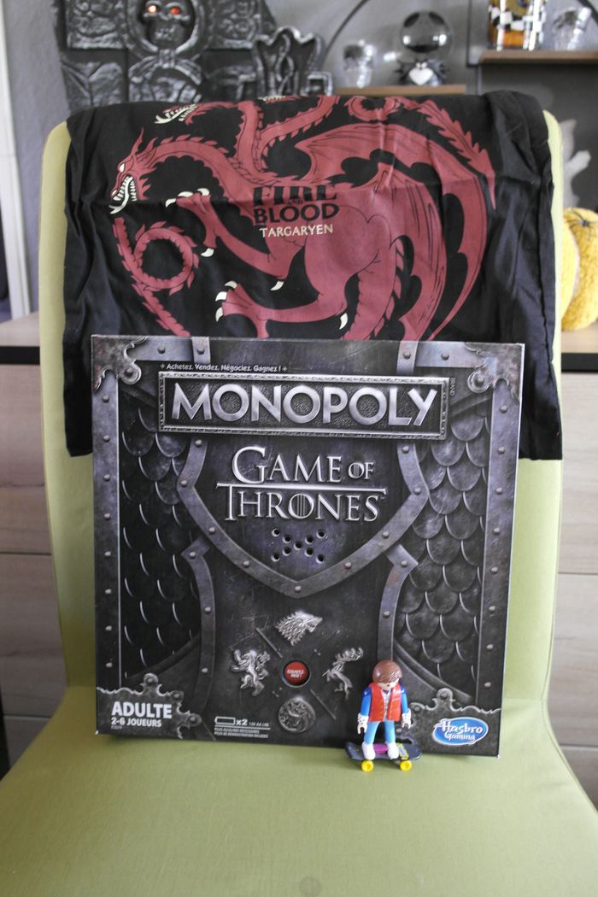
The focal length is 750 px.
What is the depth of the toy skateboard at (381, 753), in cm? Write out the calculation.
Edge pixels: (349, 758), (421, 754)
Actual size ≈ 5.2 cm
Size in pixels = √((421 - 349)² + (758 - 754)²) = 72 px
Distance = focal length × actual size / size in pixels = 750 × 5.2 / 72 = 54.2 cm
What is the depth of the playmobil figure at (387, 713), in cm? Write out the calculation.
Edge pixels: (389, 660), (389, 759)
Actual size ≈ 7.1 cm
Size in pixels = 759 - 660 = 99 px
Distance = focal length × actual size / size in pixels = 750 × 7.1 / 99 = 53.8 cm
